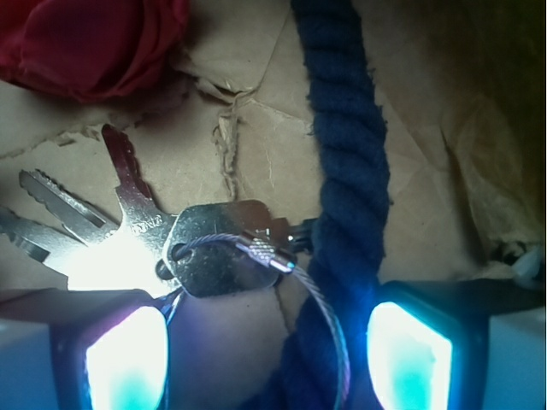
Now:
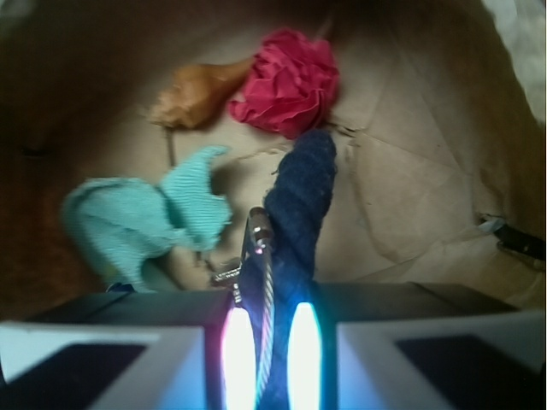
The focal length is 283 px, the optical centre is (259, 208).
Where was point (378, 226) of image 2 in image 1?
[293, 284]
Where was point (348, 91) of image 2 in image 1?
[218, 25]
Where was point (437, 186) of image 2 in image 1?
[393, 195]
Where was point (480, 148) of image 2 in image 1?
[455, 123]
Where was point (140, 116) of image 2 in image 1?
out of view
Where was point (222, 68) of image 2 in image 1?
out of view
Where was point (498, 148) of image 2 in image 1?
[492, 116]
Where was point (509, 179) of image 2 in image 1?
[524, 169]
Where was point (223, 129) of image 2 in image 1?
out of view
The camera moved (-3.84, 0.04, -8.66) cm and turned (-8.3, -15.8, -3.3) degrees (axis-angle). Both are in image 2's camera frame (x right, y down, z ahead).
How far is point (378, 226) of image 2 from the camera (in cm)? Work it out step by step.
Match in image 1: (293, 284)
Lens distortion: small
Without the rotation = (293, 284) rotated by (8.3, 15.8, 3.3) degrees = (371, 249)
Parallax in y = 249 − 226 = 23 px
Pixels from centre = 249 − 208 = 41 px
Depth = (focal length × move down − pixels from centre × move ahead) ÷ parallax = (283 × 0.04 − 41 × (-8.66)) ÷ 23 = (11.32 − (-355.06)) ÷ 23 = 366.38 ÷ 23 = 15.9 cm
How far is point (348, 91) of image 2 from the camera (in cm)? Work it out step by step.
Match in image 1: (218, 25)
Lens distortion: too large to triangulate
Estimated depth ≈ 16.2 cm
